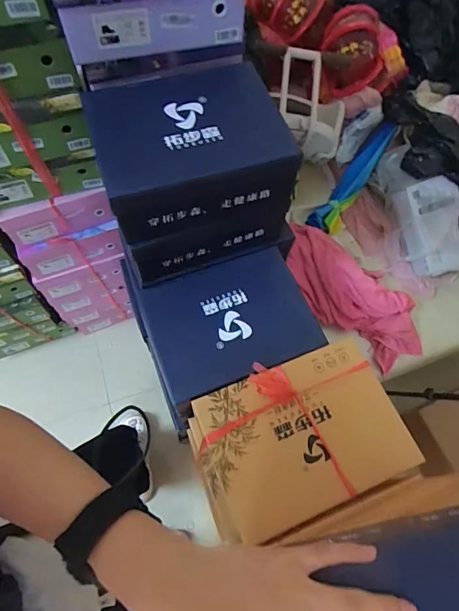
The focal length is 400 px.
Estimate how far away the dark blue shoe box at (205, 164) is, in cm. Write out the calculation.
Edges: (102, 178), (290, 130)
Real size ≈ 32.7 cm
Size in the image = √((290 − 102)² + (178 − 130)²) = 194 px
Depth = focal length × real size ÷ size in the image = 400 × 32.7 ÷ 194 = 67.4 cm
